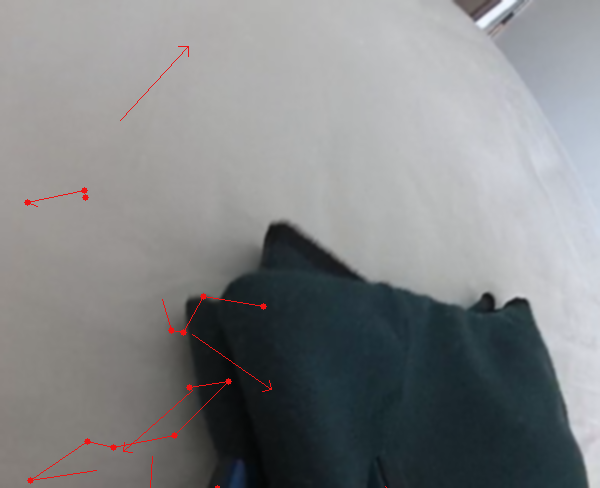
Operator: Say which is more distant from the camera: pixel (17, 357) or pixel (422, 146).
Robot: pixel (422, 146)
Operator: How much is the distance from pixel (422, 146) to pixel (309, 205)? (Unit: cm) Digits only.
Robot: 21.3
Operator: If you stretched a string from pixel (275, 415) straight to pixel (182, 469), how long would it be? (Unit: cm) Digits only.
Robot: 4.1
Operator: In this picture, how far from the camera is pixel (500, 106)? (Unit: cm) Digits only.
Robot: 80.6
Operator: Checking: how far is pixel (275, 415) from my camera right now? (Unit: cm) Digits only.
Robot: 15.5
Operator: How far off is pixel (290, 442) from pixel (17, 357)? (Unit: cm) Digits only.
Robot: 10.2
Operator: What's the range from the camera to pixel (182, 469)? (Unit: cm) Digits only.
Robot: 15.3
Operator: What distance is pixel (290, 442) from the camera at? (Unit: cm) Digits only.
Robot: 15.0
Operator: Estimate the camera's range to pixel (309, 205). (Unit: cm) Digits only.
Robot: 28.4
